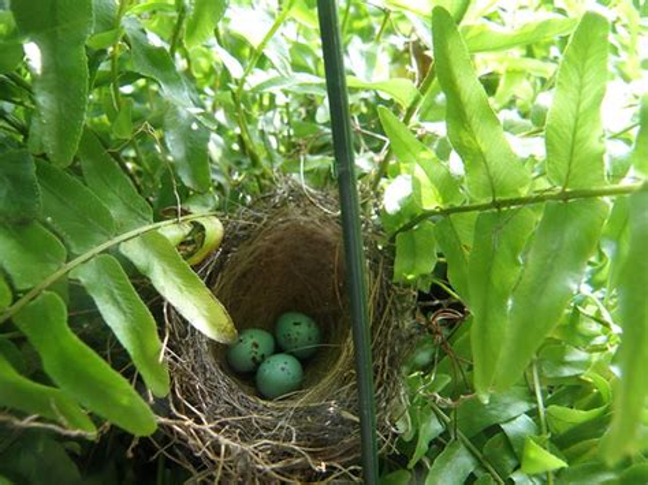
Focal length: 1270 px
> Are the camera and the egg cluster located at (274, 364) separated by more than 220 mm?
yes
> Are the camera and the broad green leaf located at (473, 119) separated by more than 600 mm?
no
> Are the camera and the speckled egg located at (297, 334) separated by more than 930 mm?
no
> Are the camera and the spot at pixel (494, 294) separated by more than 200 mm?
yes
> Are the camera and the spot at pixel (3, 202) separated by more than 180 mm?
yes
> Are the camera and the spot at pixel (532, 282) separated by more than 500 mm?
no
